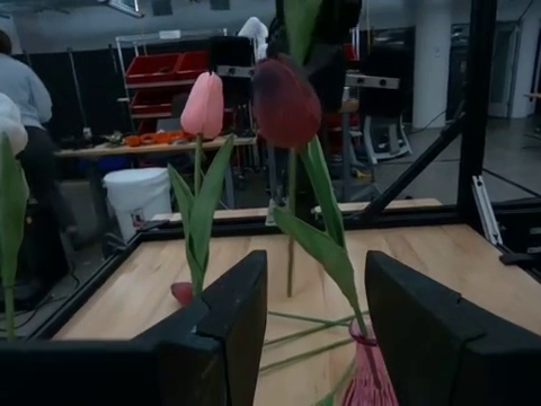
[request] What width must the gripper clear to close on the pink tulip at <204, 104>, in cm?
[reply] 3 cm or so.
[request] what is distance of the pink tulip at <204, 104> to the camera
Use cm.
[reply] About 25 cm.
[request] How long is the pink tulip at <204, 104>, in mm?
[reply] It comes to about 44 mm.
